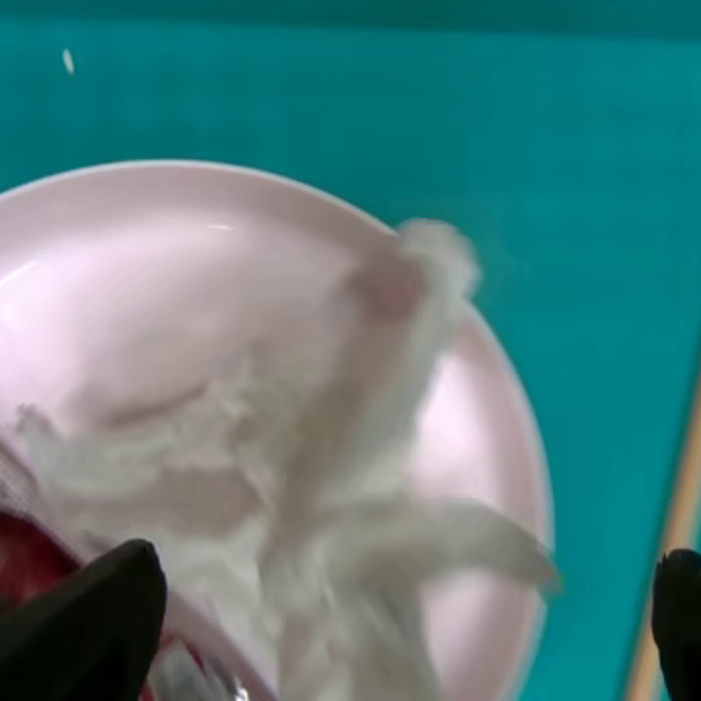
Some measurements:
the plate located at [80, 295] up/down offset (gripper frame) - Up: 1.5 cm
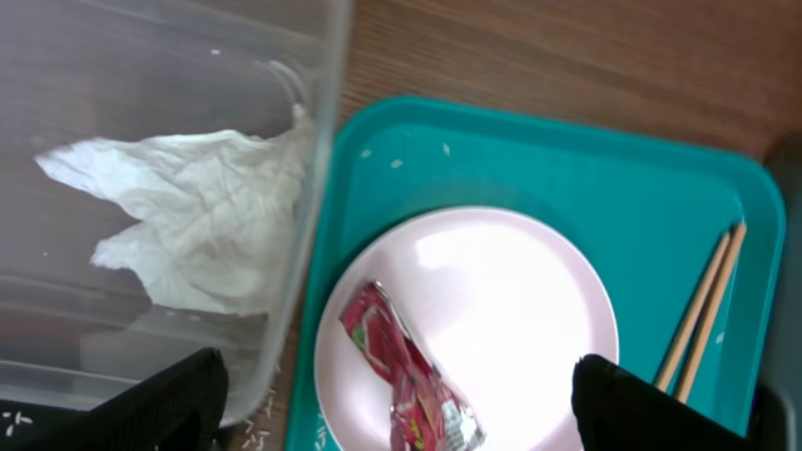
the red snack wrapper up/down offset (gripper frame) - Down: 14.1 cm
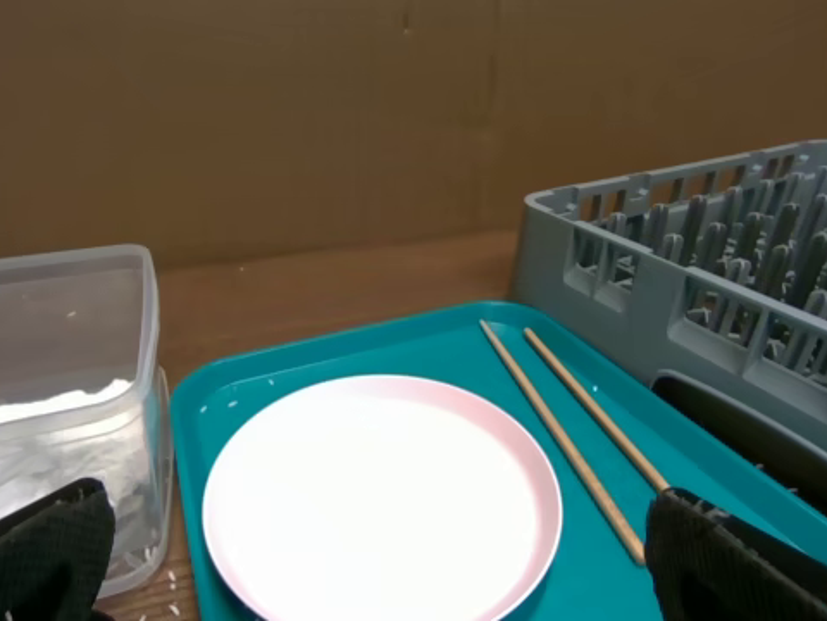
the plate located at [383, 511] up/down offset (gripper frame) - Down: 15.7 cm
